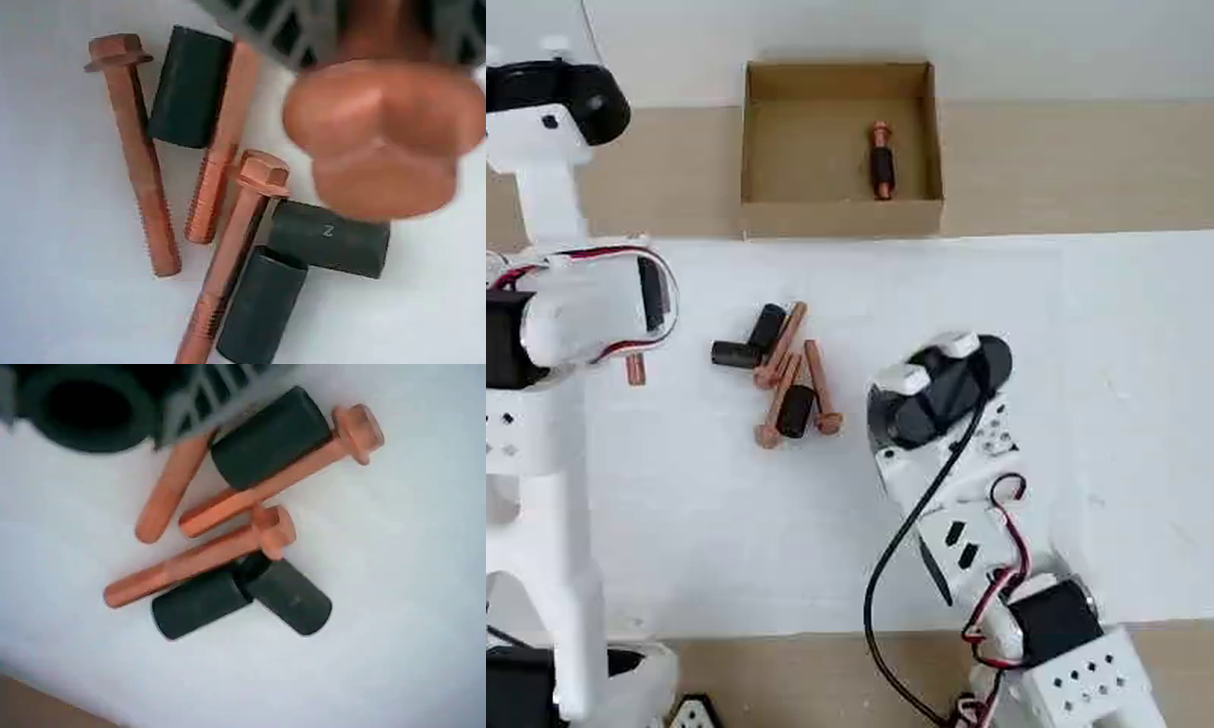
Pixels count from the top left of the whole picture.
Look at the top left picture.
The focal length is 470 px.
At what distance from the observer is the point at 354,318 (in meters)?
0.30

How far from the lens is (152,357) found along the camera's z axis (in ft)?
0.96

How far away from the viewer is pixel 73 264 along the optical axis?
288 millimetres

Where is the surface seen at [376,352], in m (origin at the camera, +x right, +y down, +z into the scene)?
(0.086, 0.110, 0.305)

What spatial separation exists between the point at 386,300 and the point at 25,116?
0.830ft

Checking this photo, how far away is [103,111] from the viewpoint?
0.942 feet

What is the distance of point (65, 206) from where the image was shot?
0.29m

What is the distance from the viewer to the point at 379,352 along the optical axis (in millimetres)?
306

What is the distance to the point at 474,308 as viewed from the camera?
31.1cm

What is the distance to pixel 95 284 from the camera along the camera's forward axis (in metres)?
0.29

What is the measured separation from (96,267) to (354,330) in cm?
16.8

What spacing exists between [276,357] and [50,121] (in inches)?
7.93

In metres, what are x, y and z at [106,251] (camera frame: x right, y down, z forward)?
(-0.083, 0.042, 0.289)

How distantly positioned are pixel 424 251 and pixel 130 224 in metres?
0.19

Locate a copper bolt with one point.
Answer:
(383, 136)
